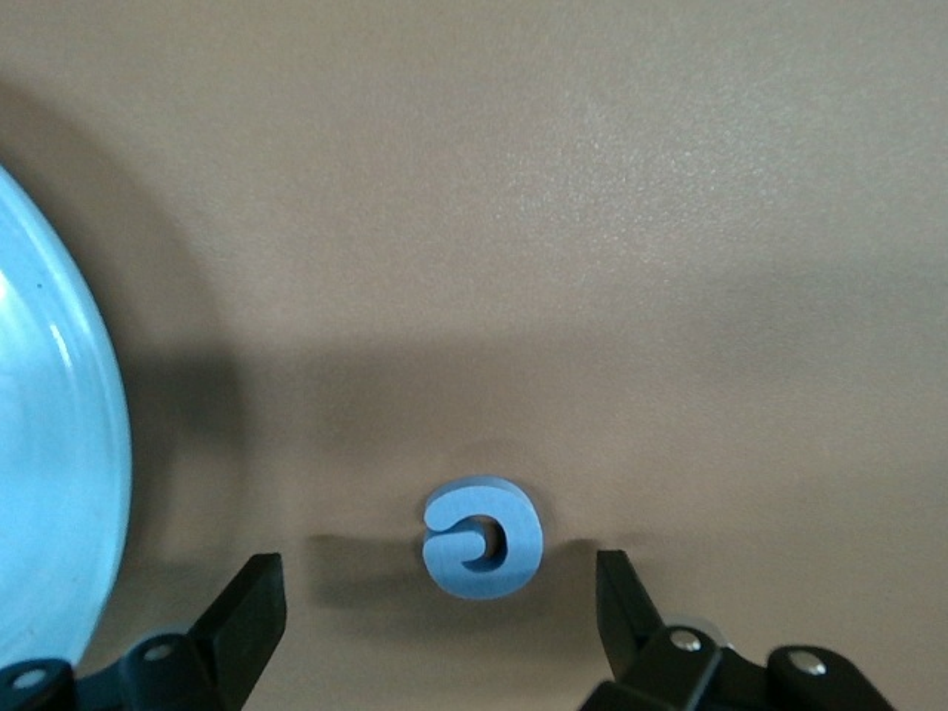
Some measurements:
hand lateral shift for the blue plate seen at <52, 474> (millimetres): 99 left
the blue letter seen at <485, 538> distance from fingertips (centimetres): 2
